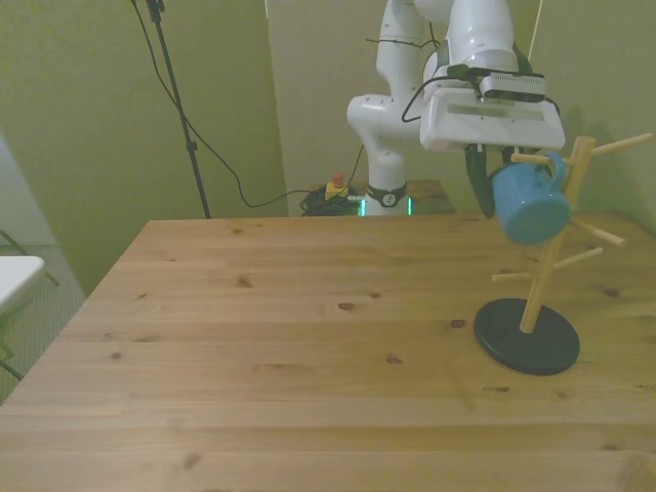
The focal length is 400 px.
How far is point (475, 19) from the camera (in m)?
0.57
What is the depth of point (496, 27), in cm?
55.7
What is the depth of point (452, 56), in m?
0.60
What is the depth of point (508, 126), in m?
0.55
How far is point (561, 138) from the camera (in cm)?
55.4
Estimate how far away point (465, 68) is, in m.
0.54
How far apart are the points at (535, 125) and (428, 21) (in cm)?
34.2
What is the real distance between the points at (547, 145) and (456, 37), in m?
0.20
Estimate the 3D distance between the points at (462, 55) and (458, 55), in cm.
1.3
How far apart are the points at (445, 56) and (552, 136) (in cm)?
19.3
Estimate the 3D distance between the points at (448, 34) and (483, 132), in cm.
18.1
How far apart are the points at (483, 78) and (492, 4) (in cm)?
12.1
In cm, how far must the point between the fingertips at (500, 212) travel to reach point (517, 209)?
2.0
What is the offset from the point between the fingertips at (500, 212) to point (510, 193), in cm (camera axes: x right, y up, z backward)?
1.5, 2.6, -0.4
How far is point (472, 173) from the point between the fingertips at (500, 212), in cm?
6.5
